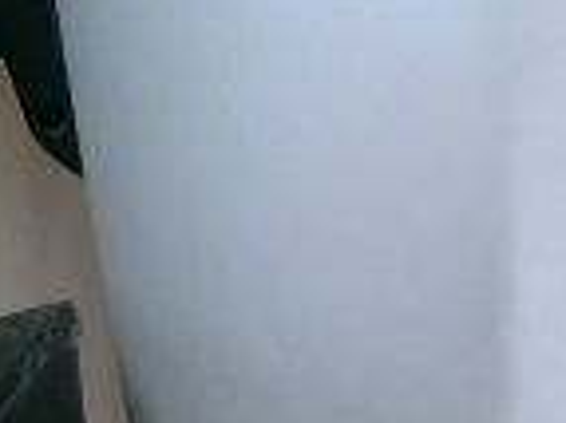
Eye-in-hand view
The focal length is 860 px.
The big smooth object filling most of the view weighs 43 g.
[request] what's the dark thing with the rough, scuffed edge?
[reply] It's probably part of the gripper, though too little of it shows to be certain.
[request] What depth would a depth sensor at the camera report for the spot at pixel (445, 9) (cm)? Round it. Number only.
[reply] 7
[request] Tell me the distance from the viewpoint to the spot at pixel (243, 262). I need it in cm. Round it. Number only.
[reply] 8
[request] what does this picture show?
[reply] A blurry close-up of a smooth pale grey-blue object filling most of the frame, with two dark pieces at the left edge against a beige background.
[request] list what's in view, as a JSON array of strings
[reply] ["large smooth pale grey-blue object", "dark rounded piece at upper left", "dark greenish piece with a scuffed edge at lower left", "beige background surface"]
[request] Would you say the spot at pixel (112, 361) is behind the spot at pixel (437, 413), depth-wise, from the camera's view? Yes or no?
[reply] Yes
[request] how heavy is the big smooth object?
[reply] It weighs 43 g.
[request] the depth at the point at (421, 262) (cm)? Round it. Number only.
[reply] 7
